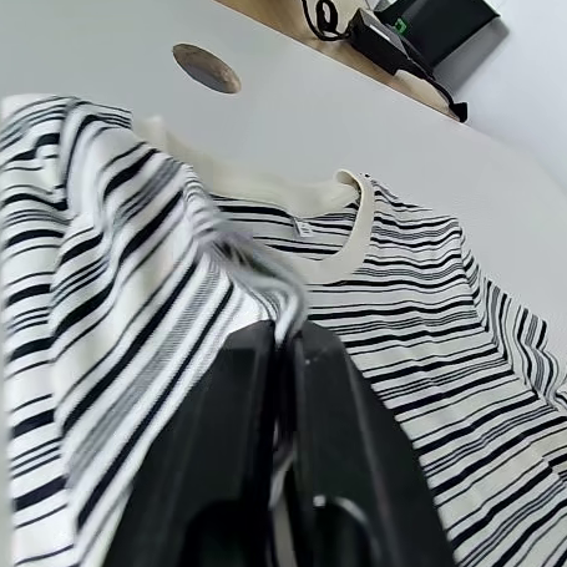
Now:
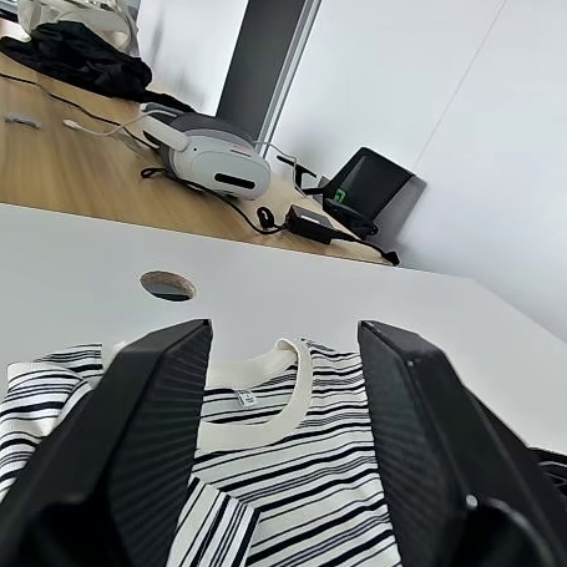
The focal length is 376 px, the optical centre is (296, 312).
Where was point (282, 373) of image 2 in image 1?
[341, 209]
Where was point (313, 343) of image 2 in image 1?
[377, 183]
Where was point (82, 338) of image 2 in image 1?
[103, 105]
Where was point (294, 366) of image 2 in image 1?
[355, 205]
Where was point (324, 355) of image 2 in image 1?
[387, 201]
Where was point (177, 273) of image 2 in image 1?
[220, 57]
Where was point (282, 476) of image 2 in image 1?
[335, 320]
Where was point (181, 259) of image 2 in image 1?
[223, 39]
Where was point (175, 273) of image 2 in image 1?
[217, 56]
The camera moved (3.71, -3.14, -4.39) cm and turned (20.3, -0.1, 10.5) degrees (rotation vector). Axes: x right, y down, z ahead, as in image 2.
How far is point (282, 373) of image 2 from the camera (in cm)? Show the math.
Match in image 1: (341, 209)
Lens distortion: small
Corrected for the turn = (341, 209) rotated by (-20.3, 0.1, -10.5) degrees = (333, 338)
Parallax in x = 333 - 282 = 51 px
Pixels from centre = 333 - 296 = 37 px
Depth = (focal length * move right - pixels from centre * move ahead) / parallax = (376 * 3.71 - 37 * (-4.39)) / 51 = (1394.96 - (-162.43)) / 51 = 1557.39 / 51 = 30.5 cm
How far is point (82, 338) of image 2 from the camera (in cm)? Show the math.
Match in image 1: (103, 105)
Lens distortion: small
Corrected for the turn = (103, 105) rotated by (-20.3, 0.1, -10.5) degrees = (104, 288)
Parallax in y = 288 - 338 = -50 px
Pixels from centre = 288 - 312 = -24 px
Depth = (focal length * move down - pixels from centre * move ahead) / parallax = (376 * (-3.14) - (-24) * (-4.39)) / (-50) = (-1180.64 - 105.36) / (-50) = -1286 / (-50) = 25.7 cm
